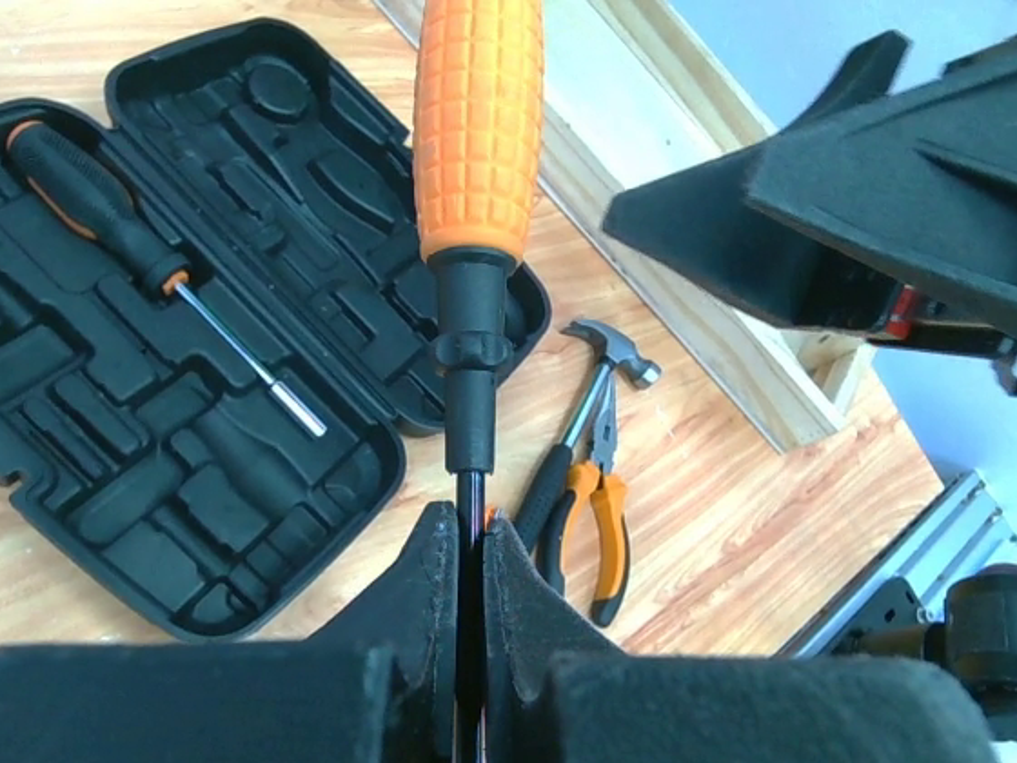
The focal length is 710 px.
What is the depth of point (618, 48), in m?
0.642
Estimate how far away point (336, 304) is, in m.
0.383
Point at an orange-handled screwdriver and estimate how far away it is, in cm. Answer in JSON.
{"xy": [478, 62], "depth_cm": 13.2}
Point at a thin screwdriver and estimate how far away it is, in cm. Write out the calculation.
Position in the image: (75, 186)
Edges: (16, 126), (323, 433)
Apparent size = √((323 − 16)² + (433 − 126)²) = 434 px
Physical size ≈ 19.7 cm
Depth = focal length × physical size / apparent size = 710 × 19.7 / 434 = 32.2 cm
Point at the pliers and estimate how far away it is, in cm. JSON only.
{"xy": [592, 482], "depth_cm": 42.9}
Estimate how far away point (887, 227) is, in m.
0.140
